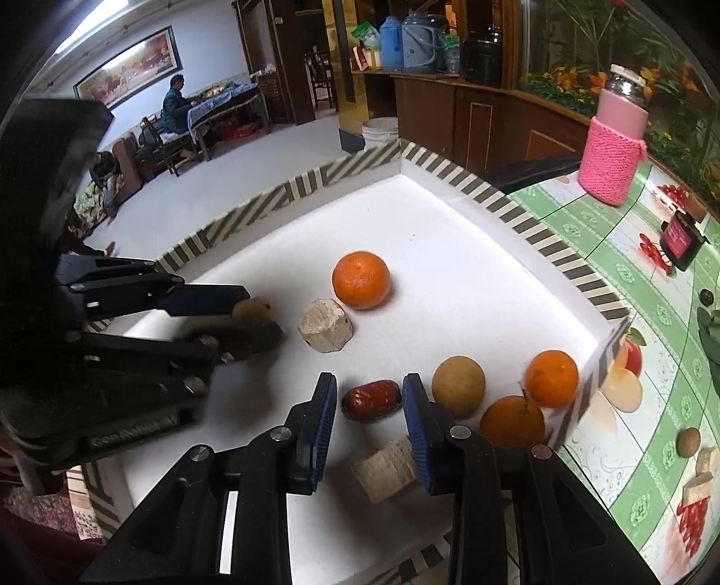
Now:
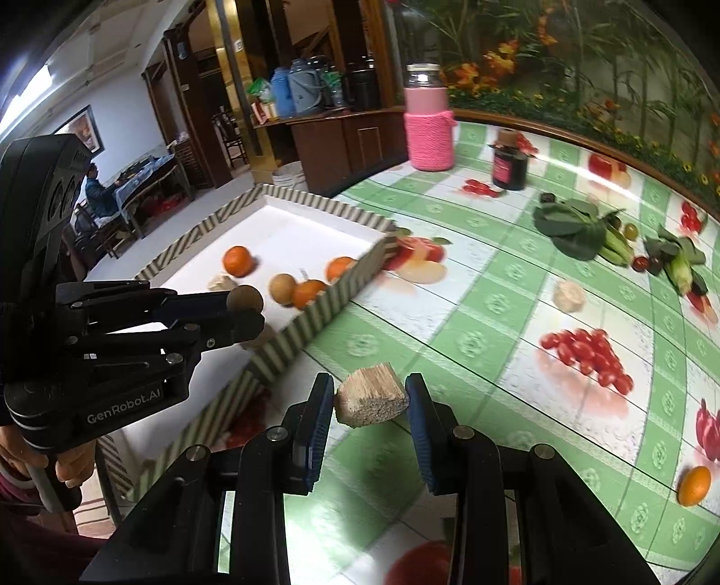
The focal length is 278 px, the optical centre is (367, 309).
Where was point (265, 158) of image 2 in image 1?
[356, 106]
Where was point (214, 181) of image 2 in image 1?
[295, 118]
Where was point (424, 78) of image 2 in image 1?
[627, 87]
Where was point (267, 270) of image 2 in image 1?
[416, 312]
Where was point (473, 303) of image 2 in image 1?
[654, 452]
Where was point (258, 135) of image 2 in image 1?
[354, 81]
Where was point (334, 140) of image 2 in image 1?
[441, 106]
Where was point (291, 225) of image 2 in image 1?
[449, 228]
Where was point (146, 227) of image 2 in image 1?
[214, 150]
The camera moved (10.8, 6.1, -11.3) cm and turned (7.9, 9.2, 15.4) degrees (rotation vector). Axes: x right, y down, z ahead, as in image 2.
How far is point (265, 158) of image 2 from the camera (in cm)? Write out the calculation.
Match in image 1: (356, 106)
Lens distortion: too large to triangulate
Estimated depth ≈ 182.4 cm
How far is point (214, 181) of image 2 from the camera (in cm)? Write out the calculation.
Match in image 1: (295, 118)
Lens distortion: too large to triangulate
Estimated depth ≈ 294.8 cm
